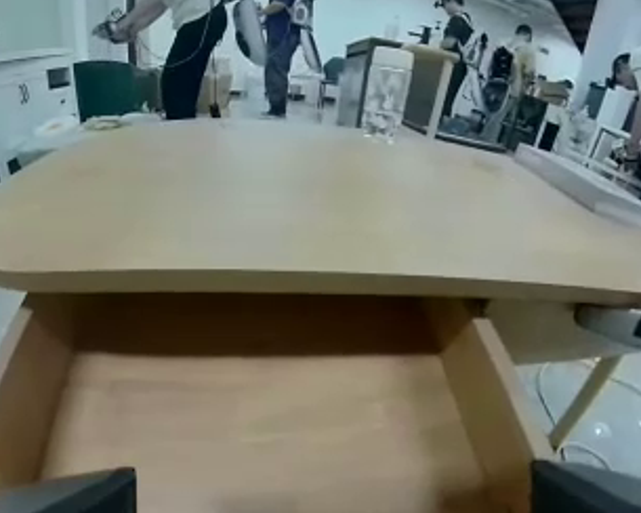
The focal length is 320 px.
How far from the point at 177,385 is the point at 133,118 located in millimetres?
2320

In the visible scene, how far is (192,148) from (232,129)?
5.25 inches

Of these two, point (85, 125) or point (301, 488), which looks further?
point (85, 125)

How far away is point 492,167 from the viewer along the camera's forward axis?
0.51 m

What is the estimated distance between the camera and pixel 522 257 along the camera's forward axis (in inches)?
8.70

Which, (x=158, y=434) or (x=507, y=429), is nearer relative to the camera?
(x=507, y=429)

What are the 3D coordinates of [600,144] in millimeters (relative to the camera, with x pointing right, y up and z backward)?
(3062, 1409, -2819)

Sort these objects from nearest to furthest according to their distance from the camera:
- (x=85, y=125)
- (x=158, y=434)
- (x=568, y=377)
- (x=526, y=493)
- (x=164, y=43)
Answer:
(x=526, y=493), (x=158, y=434), (x=568, y=377), (x=85, y=125), (x=164, y=43)

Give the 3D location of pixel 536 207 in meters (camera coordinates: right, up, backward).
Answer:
(0.266, 0.071, -0.351)

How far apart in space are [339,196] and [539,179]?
45.3 centimetres

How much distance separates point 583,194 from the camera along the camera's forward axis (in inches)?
16.57

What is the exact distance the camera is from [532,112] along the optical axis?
4043mm

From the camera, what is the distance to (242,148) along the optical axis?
0.39m

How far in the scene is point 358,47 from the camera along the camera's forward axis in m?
1.77

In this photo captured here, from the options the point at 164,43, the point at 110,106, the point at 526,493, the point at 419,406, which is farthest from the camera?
the point at 164,43

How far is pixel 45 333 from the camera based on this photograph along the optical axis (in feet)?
0.62

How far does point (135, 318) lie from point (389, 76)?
1.631ft

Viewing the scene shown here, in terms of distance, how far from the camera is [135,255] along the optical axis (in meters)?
0.17

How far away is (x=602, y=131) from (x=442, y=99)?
332.2 centimetres

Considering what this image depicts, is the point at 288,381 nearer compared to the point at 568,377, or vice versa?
the point at 288,381

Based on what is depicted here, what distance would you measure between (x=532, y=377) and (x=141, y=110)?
11.923 ft

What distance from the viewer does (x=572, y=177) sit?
1.473ft

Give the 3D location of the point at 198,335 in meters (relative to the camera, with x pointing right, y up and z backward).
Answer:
(-0.104, -0.064, -0.254)
